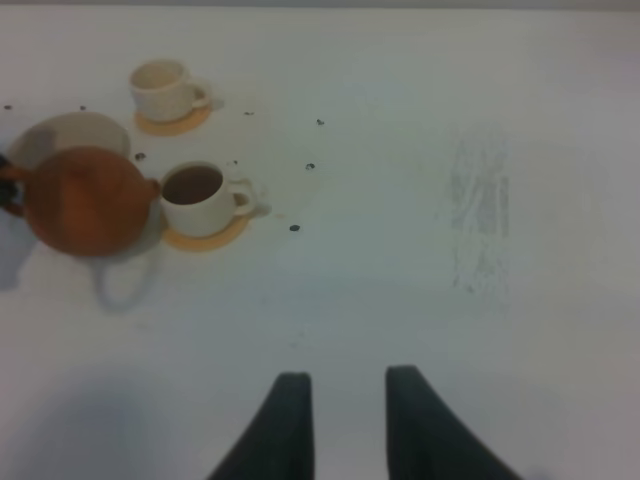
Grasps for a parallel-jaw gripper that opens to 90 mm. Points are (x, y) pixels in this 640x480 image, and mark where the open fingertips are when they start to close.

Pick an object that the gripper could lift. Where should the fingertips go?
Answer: [[144, 126], [216, 84]]

